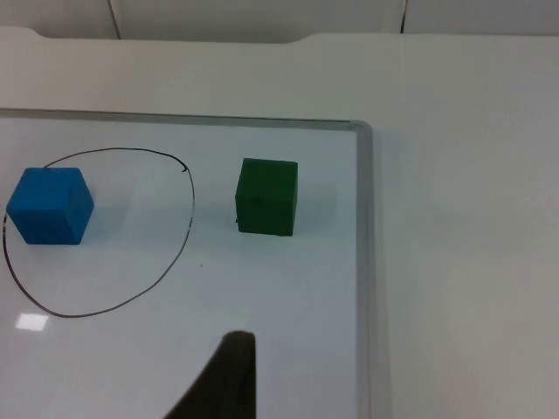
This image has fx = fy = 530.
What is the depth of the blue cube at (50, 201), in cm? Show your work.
Physical size ≈ 6.9 cm
Opposite edges: (50, 168), (50, 244)
Apparent size = 244 − 168 = 76 px
Distance = focal length × physical size / apparent size = 530 × 6.9 / 76 = 48.1 cm
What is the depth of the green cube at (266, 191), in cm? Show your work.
Physical size ≈ 6.6 cm
Opposite edges: (263, 233), (269, 160)
Apparent size = √((269 − 263)² + (233 − 160)²) = 73 px
Distance = focal length × physical size / apparent size = 530 × 6.6 / 73 = 47.9 cm
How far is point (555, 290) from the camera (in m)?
0.443
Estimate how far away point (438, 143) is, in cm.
56.9
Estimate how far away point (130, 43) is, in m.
0.723
